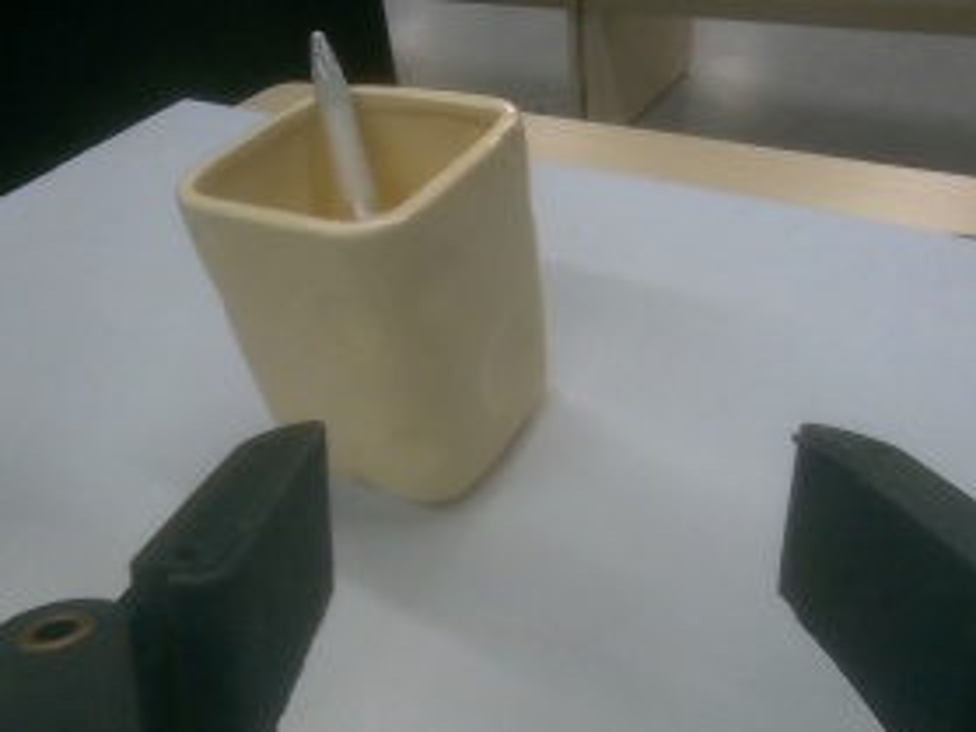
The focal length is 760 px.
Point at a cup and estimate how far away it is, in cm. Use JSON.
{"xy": [383, 306], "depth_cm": 19.8}
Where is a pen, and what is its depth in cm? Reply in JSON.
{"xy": [334, 96], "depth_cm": 24.1}
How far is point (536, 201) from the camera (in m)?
0.402
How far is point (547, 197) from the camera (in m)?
0.404
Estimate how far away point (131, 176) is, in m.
0.492
